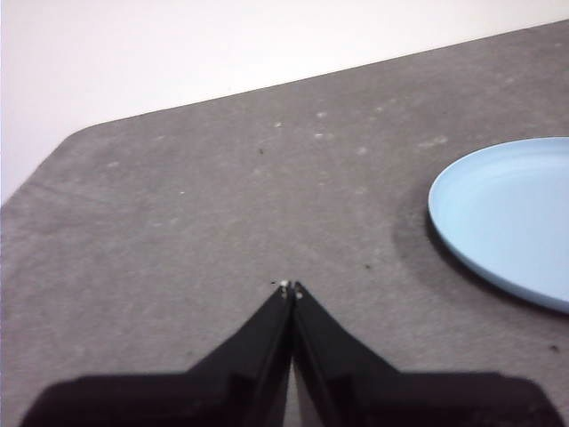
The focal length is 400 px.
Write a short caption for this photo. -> Robot gripper over a nearly bare table
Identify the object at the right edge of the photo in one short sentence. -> It is a light blue plate, partly cut off by the edge of the photo.
Tell which is farther away: point <471, 48> or point <203, 305>. Tell me briefly. -> Point <471, 48> is more distant.
Tell me the distance between the plate at <507, 213> and point <56, 60>. Tell me briefly. -> Roughly 0.73 m in a straight line.
Which one is deeper in the image, the plate at <507, 213> or point <115, 175>? Tell me briefly. -> I'd go with point <115, 175>.
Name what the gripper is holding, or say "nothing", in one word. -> Nothing
